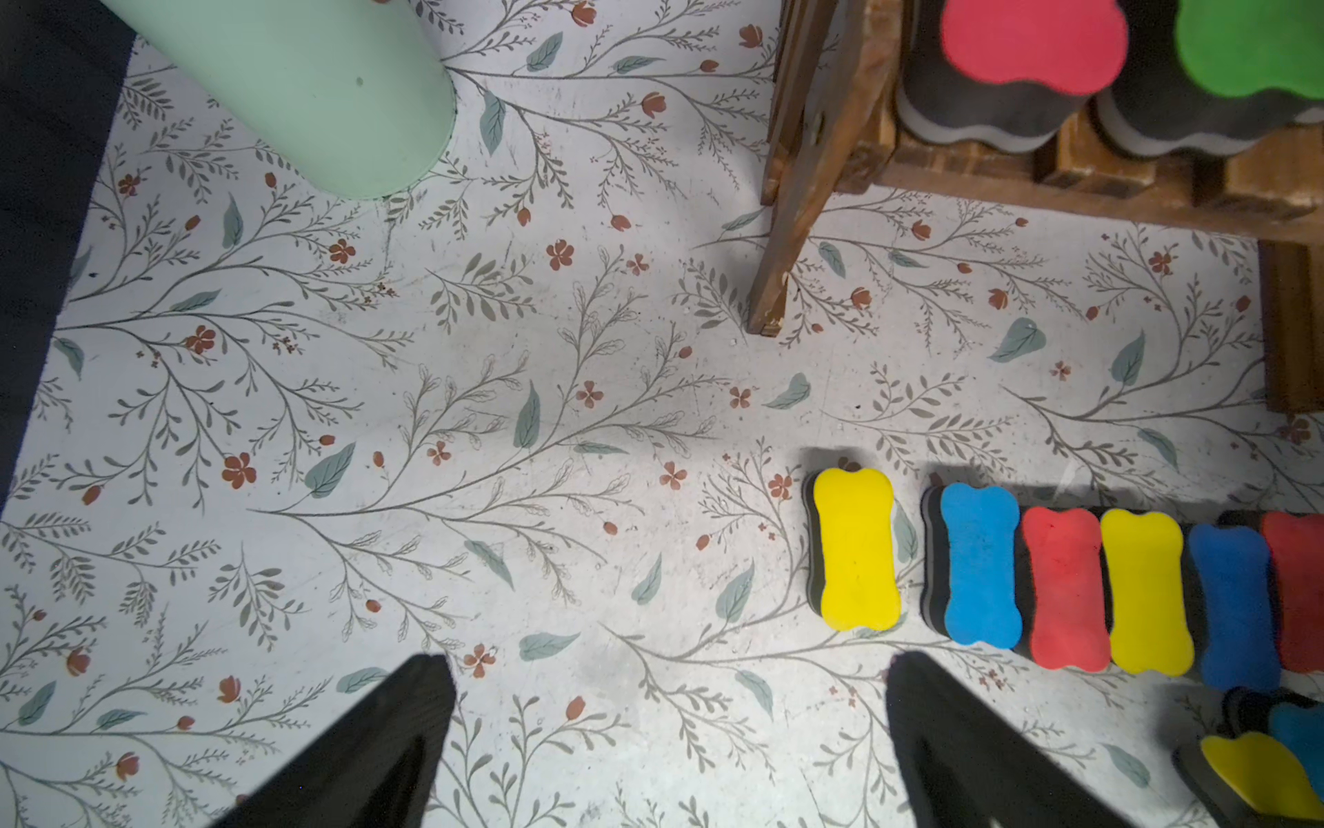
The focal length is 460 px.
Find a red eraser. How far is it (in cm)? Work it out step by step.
Position in the image: (1055, 44)
Edge pixels: (943, 48), (1126, 48)
Apparent span = 1126 − 943 = 183 px
Real span ≈ 3.6 cm
Depth = focal length × real span ÷ apparent span = 460 × 3.6 ÷ 183 = 9.0 cm
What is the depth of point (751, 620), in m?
0.239
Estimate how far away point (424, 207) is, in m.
0.274
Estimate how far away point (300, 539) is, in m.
0.247
